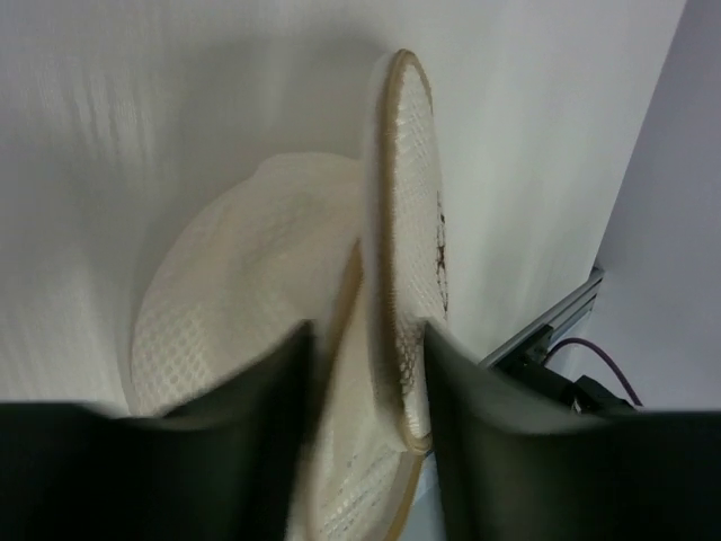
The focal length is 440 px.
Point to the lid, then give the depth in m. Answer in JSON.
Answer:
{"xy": [411, 169], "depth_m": 0.144}

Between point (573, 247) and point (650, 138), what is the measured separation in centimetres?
21.0

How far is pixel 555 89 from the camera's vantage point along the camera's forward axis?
0.34 meters

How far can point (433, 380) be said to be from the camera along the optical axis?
101mm

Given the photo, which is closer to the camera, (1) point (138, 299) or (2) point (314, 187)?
(1) point (138, 299)

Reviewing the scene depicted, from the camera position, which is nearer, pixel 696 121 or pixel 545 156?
pixel 545 156

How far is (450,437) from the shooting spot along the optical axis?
8.2 cm

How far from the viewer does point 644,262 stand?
0.65 meters

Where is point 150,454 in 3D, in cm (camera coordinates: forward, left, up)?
(4.2, 2.1, -1.7)

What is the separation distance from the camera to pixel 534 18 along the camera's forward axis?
0.925 ft

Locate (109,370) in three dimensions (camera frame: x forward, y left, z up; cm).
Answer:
(16.2, 9.5, -3.6)

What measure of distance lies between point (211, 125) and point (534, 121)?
264 millimetres

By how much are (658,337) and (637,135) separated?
1.035 feet

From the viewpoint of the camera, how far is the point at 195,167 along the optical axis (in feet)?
0.52

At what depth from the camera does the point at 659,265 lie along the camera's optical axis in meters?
0.64

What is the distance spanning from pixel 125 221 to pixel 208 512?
119 mm

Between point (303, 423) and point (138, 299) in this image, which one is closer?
point (303, 423)

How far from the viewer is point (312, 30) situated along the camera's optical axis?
0.559ft
